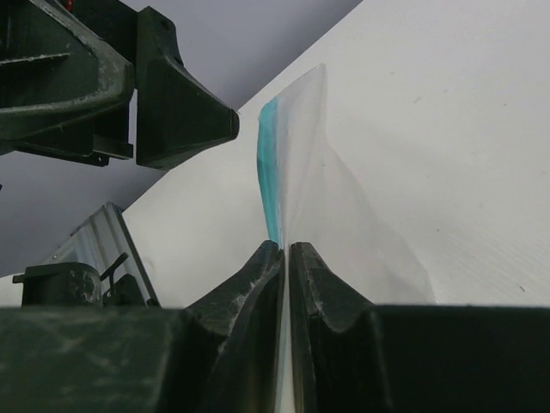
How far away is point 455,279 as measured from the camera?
1.112 ft

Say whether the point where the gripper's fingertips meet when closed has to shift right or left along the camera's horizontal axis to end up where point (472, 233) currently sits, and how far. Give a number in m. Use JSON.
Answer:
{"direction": "right", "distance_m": 0.189}

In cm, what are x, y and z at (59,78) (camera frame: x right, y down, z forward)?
(-8.3, -4.9, 14.6)

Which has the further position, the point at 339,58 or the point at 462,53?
the point at 339,58

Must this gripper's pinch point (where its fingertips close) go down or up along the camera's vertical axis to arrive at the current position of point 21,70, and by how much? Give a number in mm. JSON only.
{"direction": "up", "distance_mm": 74}

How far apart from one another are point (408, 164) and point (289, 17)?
0.39 metres

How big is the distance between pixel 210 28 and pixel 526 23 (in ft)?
1.51

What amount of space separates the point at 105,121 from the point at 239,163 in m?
0.35

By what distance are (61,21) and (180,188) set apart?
473 millimetres

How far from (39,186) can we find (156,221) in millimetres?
206

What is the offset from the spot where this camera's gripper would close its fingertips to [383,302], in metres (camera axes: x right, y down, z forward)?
(0.102, 0.076, 0.208)

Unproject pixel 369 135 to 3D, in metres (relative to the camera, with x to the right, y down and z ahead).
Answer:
(0.124, -0.093, 0.483)

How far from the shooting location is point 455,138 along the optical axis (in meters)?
0.42

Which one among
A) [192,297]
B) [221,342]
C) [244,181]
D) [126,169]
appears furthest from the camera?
[126,169]

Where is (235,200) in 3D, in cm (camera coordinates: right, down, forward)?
(-5.6, -0.8, 53.4)

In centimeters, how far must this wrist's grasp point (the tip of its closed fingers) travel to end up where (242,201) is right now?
38.1

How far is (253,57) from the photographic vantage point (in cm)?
67.0

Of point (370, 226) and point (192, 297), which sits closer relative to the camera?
point (370, 226)

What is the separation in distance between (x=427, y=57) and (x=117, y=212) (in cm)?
55.7

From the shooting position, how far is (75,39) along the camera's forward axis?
14.3cm

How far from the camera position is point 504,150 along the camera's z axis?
38.3cm

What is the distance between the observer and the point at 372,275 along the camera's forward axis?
37.5cm

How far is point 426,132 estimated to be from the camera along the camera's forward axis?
1.454ft

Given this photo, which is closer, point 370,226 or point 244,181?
point 370,226

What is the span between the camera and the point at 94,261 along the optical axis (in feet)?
1.99

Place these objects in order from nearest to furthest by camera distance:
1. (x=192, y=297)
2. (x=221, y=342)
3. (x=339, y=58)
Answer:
(x=221, y=342)
(x=192, y=297)
(x=339, y=58)

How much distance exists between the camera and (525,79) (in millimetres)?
417
